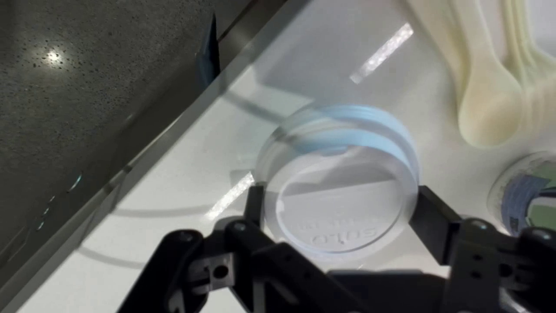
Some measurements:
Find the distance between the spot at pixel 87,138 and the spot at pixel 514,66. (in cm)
About 113.8 centimeters.

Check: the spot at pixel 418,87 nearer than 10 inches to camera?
Yes.

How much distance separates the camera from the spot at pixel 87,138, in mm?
About 1029 millimeters.

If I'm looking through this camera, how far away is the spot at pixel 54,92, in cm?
About 95.6 centimeters.

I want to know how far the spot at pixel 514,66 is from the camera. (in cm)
About 17.4 centimeters.

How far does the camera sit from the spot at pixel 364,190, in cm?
About 15.5 centimeters.

